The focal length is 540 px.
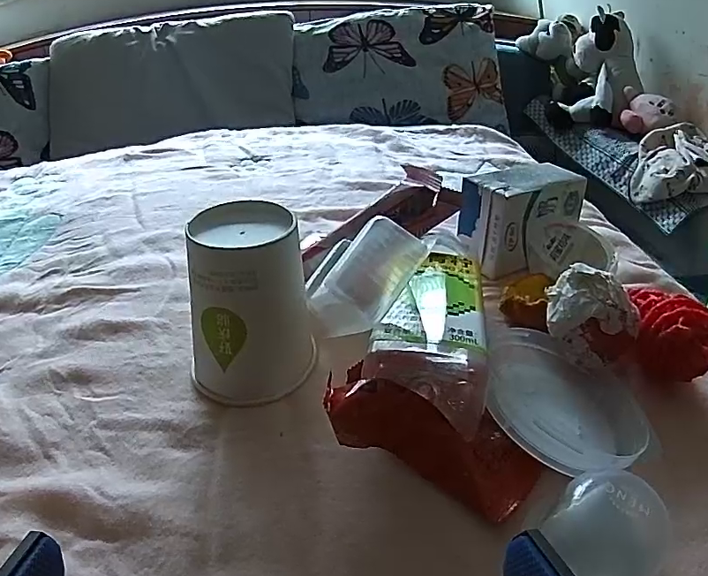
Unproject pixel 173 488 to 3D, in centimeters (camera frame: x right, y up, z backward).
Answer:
(-7.8, -8.7, -21.7)

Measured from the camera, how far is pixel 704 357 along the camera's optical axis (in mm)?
255

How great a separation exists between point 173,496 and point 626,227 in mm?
1243

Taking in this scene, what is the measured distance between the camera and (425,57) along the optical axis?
1263mm

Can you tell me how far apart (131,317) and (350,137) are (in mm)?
399

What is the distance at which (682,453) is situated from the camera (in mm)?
248

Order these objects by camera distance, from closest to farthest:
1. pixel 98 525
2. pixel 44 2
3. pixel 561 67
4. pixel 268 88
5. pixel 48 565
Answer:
1. pixel 48 565
2. pixel 98 525
3. pixel 268 88
4. pixel 561 67
5. pixel 44 2

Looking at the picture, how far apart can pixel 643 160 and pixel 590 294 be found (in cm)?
103.8

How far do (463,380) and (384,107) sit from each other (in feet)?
3.75

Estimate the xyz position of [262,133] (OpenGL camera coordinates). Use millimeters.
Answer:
(-107, 193, -650)

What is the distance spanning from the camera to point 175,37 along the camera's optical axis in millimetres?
1133

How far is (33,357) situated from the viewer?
0.29 metres

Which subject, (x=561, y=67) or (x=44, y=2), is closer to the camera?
(x=561, y=67)

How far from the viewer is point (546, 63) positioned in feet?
4.73

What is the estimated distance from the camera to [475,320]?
0.806ft

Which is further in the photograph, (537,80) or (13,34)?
(13,34)

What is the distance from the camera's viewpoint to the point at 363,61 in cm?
123.1

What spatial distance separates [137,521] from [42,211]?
1.303ft

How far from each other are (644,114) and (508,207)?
1123 mm

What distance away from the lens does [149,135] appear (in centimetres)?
115.3

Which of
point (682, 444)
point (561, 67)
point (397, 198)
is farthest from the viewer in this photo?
point (561, 67)

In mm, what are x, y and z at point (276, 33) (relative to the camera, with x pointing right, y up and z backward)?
(-160, 610, -1183)

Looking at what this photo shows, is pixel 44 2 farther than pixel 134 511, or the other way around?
pixel 44 2
